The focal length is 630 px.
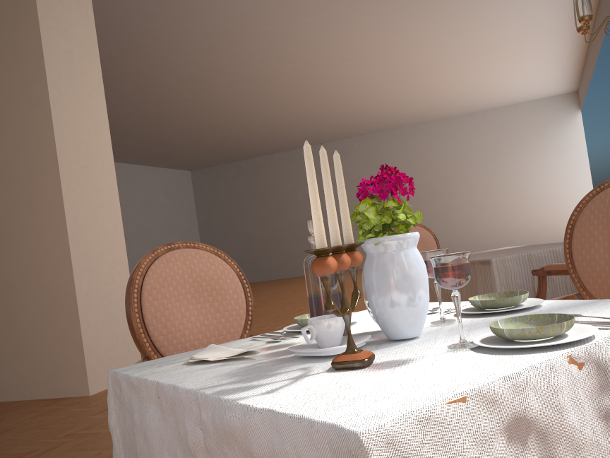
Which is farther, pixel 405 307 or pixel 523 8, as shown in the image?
pixel 523 8

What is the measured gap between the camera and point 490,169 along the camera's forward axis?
1767 centimetres

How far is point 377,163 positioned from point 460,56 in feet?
23.8

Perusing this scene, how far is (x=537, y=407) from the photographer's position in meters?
0.73

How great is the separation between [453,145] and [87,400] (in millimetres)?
15146

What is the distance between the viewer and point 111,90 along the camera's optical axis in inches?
425

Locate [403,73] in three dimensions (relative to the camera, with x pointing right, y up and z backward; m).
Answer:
(1.96, 3.08, -12.40)

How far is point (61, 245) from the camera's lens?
477 cm

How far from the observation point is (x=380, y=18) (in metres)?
9.09

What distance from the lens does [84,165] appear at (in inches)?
198

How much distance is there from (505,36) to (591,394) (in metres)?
11.1

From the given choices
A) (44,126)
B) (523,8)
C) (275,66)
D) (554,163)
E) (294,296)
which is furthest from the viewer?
(554,163)

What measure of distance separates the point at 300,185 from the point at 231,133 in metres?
4.43

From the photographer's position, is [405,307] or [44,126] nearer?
[405,307]

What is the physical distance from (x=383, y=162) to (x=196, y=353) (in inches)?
706

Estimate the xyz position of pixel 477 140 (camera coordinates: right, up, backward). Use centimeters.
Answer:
(493, 253, -1778)

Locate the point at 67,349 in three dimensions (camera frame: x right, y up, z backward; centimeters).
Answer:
(-180, -91, -477)

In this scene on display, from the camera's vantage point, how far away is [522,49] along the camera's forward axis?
1181 cm

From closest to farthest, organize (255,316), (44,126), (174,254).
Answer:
(174,254)
(44,126)
(255,316)

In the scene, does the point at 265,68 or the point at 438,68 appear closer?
the point at 265,68

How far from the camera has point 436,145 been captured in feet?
59.7

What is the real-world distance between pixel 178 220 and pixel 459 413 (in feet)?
65.4

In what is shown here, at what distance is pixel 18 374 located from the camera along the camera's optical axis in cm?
495
